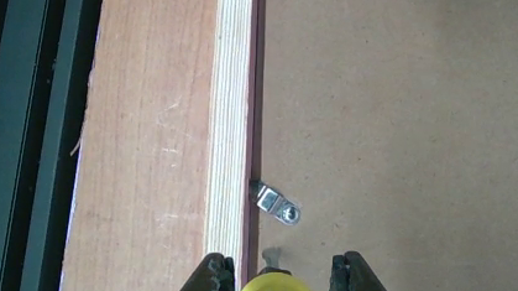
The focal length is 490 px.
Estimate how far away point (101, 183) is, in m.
0.203
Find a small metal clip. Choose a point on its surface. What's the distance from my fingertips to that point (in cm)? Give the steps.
Where the fingertips would meet: pixel (280, 271), depth: about 9.6 cm
Small metal clip: pixel (271, 201), depth: about 18.9 cm
Forward = object depth - fingertip depth = 18.9 - 9.6 = 9.3 cm
Right of the fingertips: about -0.2 cm
Down from the fingertips: about 0.4 cm
Distance = sqrt(forward^2 + right^2 + down^2) = sqrt(9.3^2 + (-0.2)^2 + 0.4^2) = 9.3 cm
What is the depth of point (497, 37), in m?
0.189
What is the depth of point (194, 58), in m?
0.207
